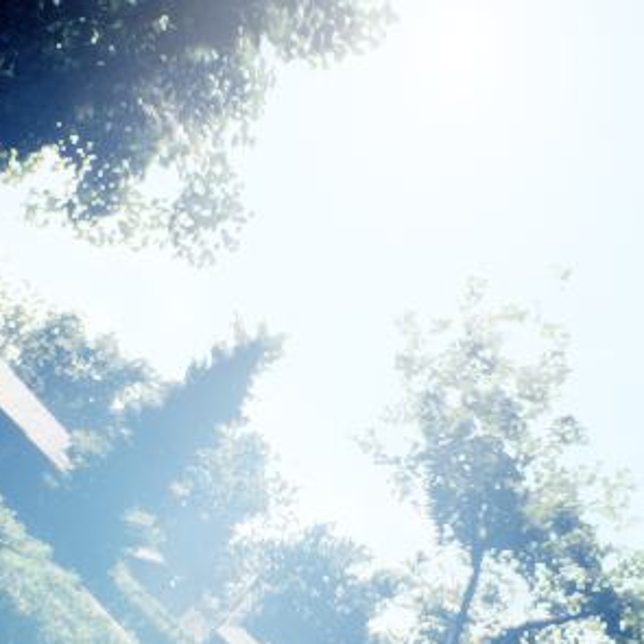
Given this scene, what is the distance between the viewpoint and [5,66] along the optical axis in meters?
22.0

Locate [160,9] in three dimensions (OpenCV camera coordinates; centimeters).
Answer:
(-383, -692, 1756)

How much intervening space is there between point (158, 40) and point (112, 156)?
975 cm

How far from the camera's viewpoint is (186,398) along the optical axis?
41.1 metres

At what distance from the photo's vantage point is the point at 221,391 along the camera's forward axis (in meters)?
43.3

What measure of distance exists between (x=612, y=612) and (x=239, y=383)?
2493cm

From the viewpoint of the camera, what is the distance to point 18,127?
950 inches

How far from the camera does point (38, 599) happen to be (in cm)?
835

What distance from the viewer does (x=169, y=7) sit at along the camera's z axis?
17.7 meters

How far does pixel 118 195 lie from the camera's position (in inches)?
996

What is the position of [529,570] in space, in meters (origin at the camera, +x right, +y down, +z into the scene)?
(10.15, 12.46, 33.53)

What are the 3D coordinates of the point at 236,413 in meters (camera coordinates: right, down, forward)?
(-5.46, 6.12, 43.50)

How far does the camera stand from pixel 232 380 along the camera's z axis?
143ft

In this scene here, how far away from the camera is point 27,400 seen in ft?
138
